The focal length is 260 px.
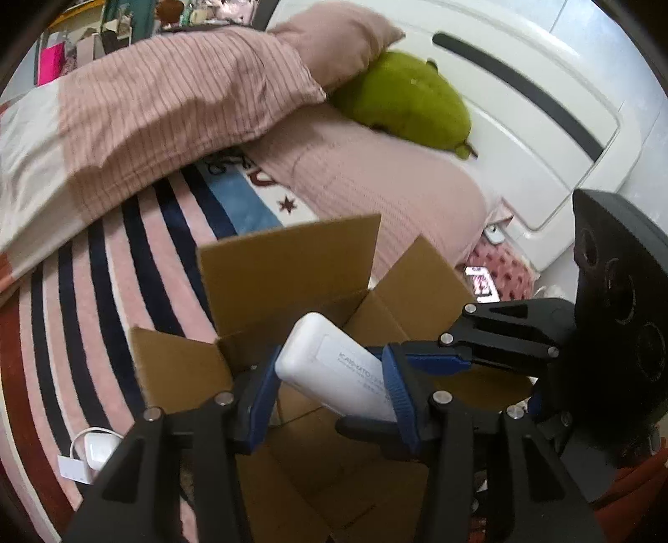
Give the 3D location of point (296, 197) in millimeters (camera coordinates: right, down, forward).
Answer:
(-63, -147, 425)

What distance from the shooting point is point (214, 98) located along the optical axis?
0.919ft

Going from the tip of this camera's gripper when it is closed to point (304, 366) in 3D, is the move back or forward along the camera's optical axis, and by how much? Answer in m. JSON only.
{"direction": "back", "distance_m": 0.040}

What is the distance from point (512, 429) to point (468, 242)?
0.403 metres

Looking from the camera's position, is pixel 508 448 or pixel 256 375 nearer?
pixel 508 448

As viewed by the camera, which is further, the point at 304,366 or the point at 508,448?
the point at 304,366

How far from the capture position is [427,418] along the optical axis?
0.067 m

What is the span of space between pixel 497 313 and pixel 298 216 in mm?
340

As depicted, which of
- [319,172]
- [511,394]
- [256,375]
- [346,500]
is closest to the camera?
[256,375]

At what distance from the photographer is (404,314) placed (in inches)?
7.97

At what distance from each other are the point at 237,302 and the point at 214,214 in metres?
0.268

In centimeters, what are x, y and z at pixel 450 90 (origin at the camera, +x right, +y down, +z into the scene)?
(26.8, -43.8, 41.6)

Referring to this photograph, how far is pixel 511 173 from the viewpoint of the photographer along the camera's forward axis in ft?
1.545

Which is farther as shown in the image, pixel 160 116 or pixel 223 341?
pixel 160 116

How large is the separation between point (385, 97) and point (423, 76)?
11.3cm

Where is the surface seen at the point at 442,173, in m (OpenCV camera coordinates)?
(0.204, -0.203, 0.417)

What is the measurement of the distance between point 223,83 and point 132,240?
275 mm

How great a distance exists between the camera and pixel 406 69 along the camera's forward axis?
39.8 cm

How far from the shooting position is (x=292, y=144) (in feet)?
1.359

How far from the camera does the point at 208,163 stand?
41.8cm

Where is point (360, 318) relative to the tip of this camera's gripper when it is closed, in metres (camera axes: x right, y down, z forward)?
(0.026, 0.000, 0.116)

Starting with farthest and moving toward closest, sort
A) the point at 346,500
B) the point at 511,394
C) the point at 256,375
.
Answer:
the point at 346,500 > the point at 511,394 > the point at 256,375

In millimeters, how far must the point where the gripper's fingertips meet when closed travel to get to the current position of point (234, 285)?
69

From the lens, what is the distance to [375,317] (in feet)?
0.750

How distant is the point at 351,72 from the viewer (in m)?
0.382

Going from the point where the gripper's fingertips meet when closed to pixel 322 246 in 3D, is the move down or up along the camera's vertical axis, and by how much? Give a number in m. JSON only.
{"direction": "up", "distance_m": 0.059}

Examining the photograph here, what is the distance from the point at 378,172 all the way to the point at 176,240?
330 millimetres
